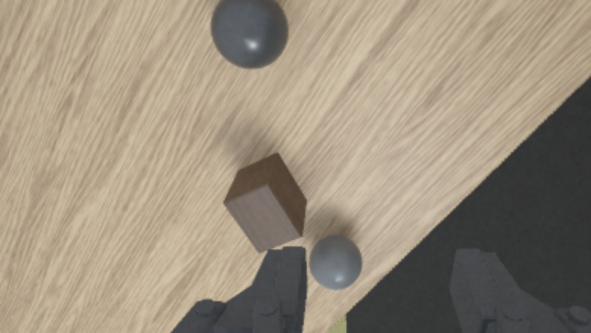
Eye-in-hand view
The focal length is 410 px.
<question>Give me the range from the camera to the ball seen at (249, 28).
Options: 20.6 cm | 12.0 cm</question>
<answer>20.6 cm</answer>
<question>What distance separates the block seen at (268, 202) from the camera?
Options: 25.0 cm | 15.6 cm | 9.7 cm</question>
<answer>25.0 cm</answer>
<question>Guess how far the surface at (494, 184) is from the lens.
Options: 152.7 cm | 77.7 cm</question>
<answer>77.7 cm</answer>
<question>what is the distance from camera to the surface at (152, 174) minus the distance to the surface at (543, 3)
Options: 7.9 cm | 5.6 cm | 4.0 cm</question>
<answer>7.9 cm</answer>
<question>Tell me the distance from the viewpoint to the surface at (398, 256).
Options: 31.6 cm | 15.2 cm</question>
<answer>31.6 cm</answer>
